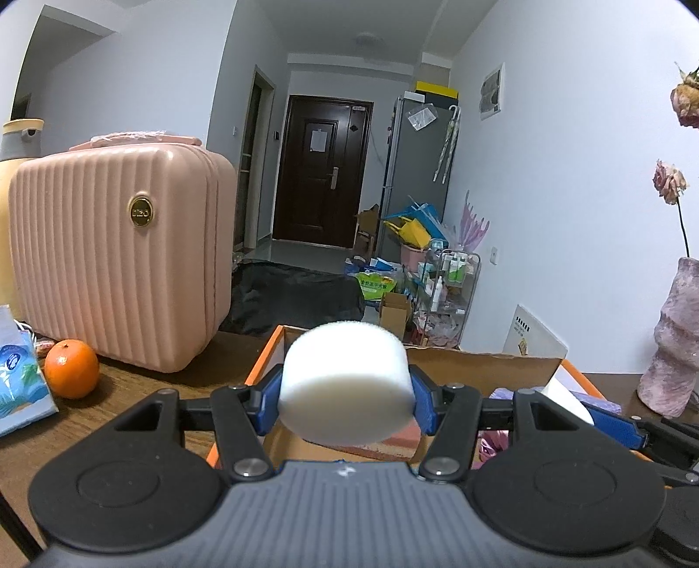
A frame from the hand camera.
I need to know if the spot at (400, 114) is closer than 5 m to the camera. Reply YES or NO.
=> YES.
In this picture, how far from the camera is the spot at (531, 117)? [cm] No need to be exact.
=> 125 cm.
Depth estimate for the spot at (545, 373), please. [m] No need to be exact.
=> 0.33 m.
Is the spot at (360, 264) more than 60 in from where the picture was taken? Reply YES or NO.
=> YES.
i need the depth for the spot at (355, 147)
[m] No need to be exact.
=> 4.26 m.
